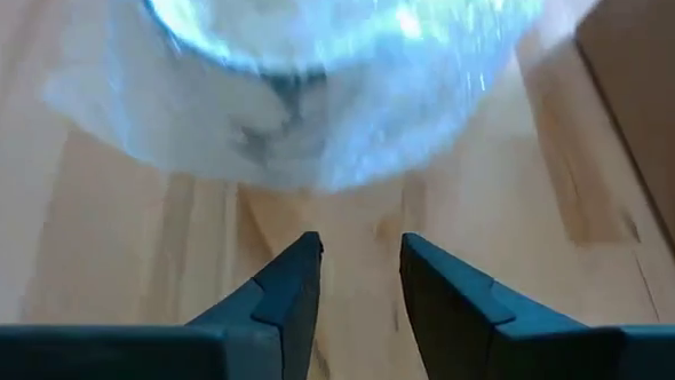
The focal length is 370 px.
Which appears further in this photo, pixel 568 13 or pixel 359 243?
pixel 568 13

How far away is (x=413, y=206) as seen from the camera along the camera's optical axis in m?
0.185

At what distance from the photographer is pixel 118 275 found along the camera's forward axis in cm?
15.4

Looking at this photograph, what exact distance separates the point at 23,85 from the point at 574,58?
0.317 meters

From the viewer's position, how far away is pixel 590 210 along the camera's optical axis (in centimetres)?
19.8

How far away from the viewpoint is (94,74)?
0.192 meters

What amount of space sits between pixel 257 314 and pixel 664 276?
22.4 centimetres

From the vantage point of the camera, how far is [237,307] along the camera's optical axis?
0.063 m

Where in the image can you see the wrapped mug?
(315, 88)

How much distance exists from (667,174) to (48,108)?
1.072 feet

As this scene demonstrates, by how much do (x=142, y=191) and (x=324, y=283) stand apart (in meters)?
0.093

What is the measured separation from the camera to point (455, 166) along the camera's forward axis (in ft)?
0.644

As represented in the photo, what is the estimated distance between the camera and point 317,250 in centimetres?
9.2

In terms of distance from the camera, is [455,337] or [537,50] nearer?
[455,337]

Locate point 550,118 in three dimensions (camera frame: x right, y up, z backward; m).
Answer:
(0.125, 0.042, -0.217)

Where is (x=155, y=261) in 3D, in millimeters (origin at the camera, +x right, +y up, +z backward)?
(-79, -31, -158)

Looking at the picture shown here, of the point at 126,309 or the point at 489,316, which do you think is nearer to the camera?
the point at 489,316

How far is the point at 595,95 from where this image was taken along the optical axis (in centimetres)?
23.0
